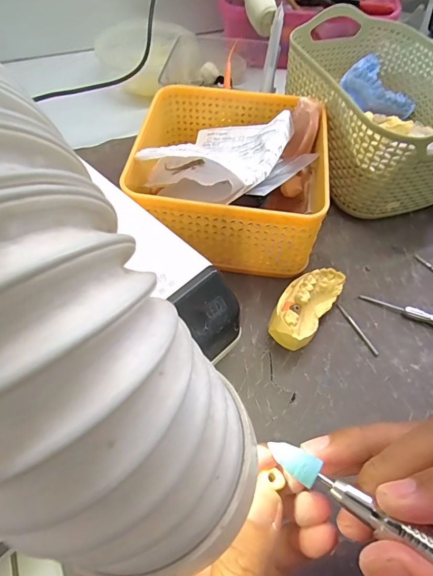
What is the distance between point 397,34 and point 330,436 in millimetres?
360

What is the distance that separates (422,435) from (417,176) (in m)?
0.20

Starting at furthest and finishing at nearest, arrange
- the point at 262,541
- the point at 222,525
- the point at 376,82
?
the point at 376,82 > the point at 262,541 > the point at 222,525

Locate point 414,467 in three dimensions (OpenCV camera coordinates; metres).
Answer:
(0.066, 0.060, 0.130)

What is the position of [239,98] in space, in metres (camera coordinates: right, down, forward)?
(0.018, -0.149, 0.309)

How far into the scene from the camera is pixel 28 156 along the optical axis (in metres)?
0.07

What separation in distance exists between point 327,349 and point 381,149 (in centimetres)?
13.5

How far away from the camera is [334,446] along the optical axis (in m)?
0.15

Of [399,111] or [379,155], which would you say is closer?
[379,155]

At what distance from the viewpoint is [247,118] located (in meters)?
0.32

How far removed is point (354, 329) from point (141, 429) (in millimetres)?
219

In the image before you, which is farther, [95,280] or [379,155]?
[379,155]

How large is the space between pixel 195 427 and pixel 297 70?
1.057ft

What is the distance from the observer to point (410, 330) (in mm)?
265

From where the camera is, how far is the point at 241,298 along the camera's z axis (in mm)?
277

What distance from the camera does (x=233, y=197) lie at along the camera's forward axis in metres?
0.24

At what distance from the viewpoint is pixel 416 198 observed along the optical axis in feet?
0.98

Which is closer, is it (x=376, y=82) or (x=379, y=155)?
(x=379, y=155)

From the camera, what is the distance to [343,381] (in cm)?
24.3

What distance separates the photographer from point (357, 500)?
12.7 centimetres

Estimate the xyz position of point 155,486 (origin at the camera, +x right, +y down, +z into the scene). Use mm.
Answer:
(-12, 38, 75)

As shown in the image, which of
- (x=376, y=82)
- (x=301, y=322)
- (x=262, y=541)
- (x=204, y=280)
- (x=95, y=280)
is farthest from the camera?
(x=376, y=82)

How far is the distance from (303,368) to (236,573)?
0.439 feet
